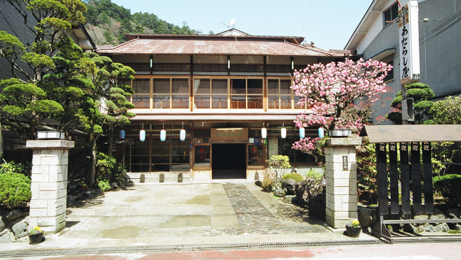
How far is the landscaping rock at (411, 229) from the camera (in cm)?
748.0
